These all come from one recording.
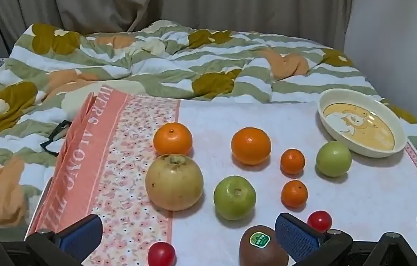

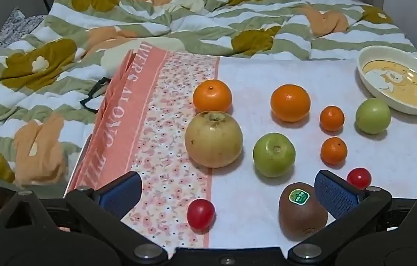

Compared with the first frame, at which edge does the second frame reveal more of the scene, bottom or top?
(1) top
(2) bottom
(2)
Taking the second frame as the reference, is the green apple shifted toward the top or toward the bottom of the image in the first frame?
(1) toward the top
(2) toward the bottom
(2)
